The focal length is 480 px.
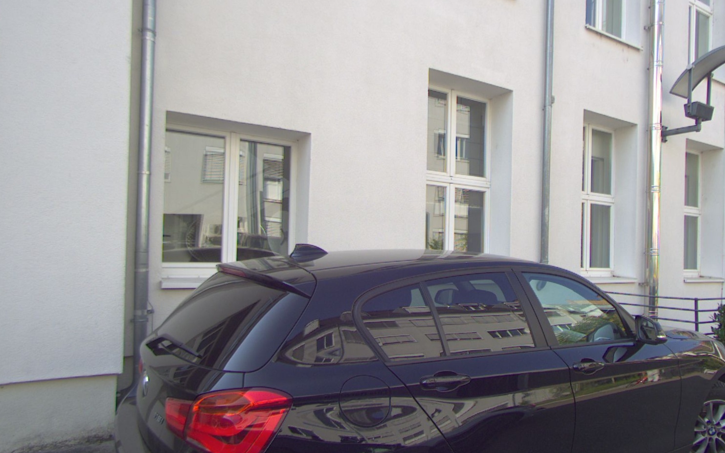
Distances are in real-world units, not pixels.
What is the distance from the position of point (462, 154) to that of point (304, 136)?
3331 millimetres

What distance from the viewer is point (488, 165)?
6.49 metres

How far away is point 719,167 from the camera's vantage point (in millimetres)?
8934

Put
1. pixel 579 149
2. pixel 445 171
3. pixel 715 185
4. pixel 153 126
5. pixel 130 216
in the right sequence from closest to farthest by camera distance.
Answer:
1. pixel 130 216
2. pixel 153 126
3. pixel 445 171
4. pixel 579 149
5. pixel 715 185

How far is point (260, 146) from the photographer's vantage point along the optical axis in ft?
21.0

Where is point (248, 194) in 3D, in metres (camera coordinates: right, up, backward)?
(-2.06, 0.55, -8.87)

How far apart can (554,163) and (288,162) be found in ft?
12.4

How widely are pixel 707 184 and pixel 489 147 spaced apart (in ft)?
18.3

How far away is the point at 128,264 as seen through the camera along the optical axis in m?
4.01

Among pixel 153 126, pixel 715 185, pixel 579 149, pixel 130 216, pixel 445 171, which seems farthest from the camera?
pixel 715 185

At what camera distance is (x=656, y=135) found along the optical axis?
7.95 metres

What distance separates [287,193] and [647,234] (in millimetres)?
5651

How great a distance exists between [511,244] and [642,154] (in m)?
3.25

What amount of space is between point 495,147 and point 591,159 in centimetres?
285

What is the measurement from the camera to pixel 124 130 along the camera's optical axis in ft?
13.6

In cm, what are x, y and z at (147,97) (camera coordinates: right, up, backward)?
(-182, 105, -424)

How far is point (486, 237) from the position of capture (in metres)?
6.50

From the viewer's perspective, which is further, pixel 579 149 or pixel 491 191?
pixel 579 149

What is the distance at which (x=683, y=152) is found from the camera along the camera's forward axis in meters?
9.49

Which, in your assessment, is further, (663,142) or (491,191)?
(663,142)

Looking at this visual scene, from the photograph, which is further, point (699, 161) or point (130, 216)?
point (699, 161)

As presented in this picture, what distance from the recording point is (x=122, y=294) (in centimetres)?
410

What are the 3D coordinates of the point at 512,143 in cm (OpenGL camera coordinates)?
(197, 104, -629)
